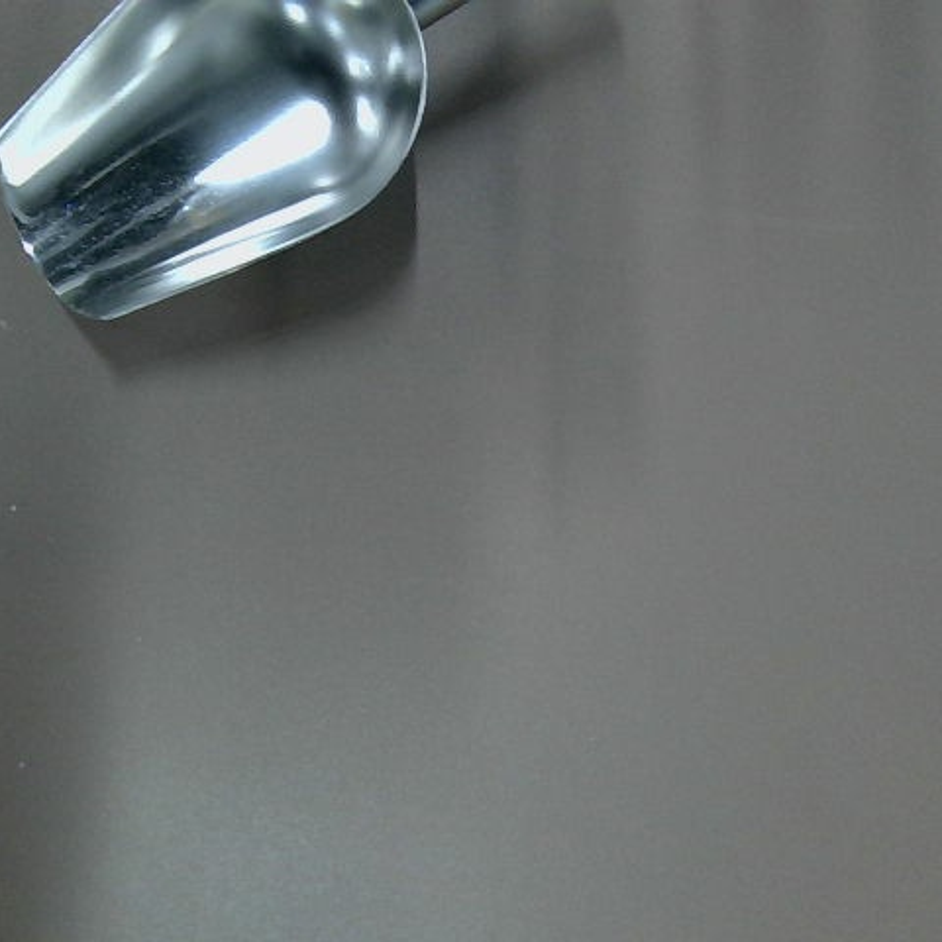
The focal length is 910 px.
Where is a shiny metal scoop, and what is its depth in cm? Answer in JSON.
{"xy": [207, 132], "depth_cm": 29.3}
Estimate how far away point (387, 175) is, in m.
0.284
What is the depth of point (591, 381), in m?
0.334
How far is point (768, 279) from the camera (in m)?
0.342
